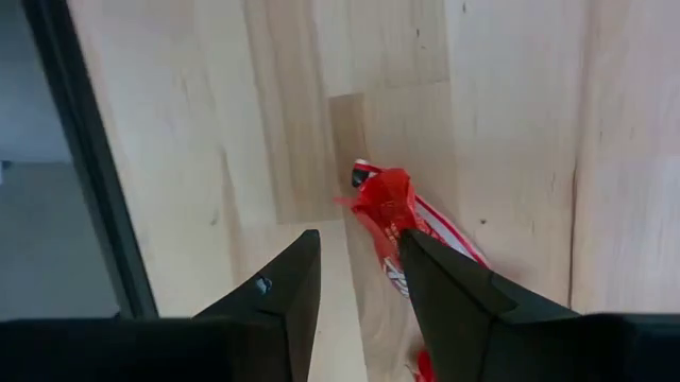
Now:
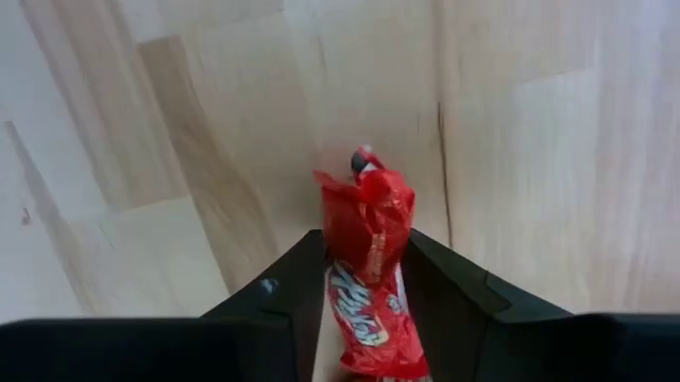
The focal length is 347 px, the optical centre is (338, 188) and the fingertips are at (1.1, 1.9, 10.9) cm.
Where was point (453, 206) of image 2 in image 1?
[577, 264]
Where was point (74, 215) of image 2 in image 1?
[249, 223]
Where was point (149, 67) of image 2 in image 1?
[333, 115]
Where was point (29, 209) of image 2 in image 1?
[218, 213]
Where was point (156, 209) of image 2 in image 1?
[313, 227]
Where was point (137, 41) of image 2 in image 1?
[329, 96]
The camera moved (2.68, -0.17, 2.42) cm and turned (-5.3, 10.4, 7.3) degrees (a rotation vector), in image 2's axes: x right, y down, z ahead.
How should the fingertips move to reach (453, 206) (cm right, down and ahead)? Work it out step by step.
In image 1: (577, 264)
Lens distortion: small
Without the rotation = (577, 264) rotated by (5.3, -10.4, -7.3) degrees = (496, 201)
Disparity in x = 496 - 453 = 43 px
Pixels from centre = 496 - 338 = 158 px
Depth = (focal length * move right - pixels from centre * move ahead) / disparity = (347 * 2.68 - 158 * 2.42) / 43 = (929.96 - 382.36) / 43 = 547.6 / 43 = 12.7 cm
Right of the camera = (x - centre x) * depth / focal length = (453 - 338) * 12.7 / 347 = 4.2 cm
Down from the camera = (y - centre y) * depth / focal length = (206 - 188) * 12.7 / 347 = 0.7 cm
Offset = (right, down, depth) - fingertips = (4.2, 0.7, 12.7) - (1.1, 1.9, 10.9) = (3.1, -1.2, 1.8) cm
If I closed now, would that point be between the fingertips? no
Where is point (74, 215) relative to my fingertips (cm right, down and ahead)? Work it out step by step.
In image 1: (249, 223)
Lens distortion: small
Without the rotation = (249, 223) rotated by (5.3, -10.4, -7.3) degrees = (182, 208)
Disparity in x = 182 - 74 = 108 px
Pixels from centre = 182 - 338 = -156 px
Depth = (focal length * move right - pixels from centre * move ahead) / disparity = (347 * 2.68 - (-156) * 2.42) / 108 = (929.96 - (-377.52)) / 108 = 1307.48 / 108 = 12.1 cm
Right of the camera = (x - centre x) * depth / focal length = (74 - 338) * 12.1 / 347 = -9.2 cm
Down from the camera = (y - centre y) * depth / focal length = (215 - 188) * 12.1 / 347 = 0.9 cm
Offset = (right, down, depth) - fingertips = (-9.2, 0.9, 12.1) - (1.1, 1.9, 10.9) = (-10.3, -1.0, 1.2) cm
If I closed now, would that point be between the fingertips? no
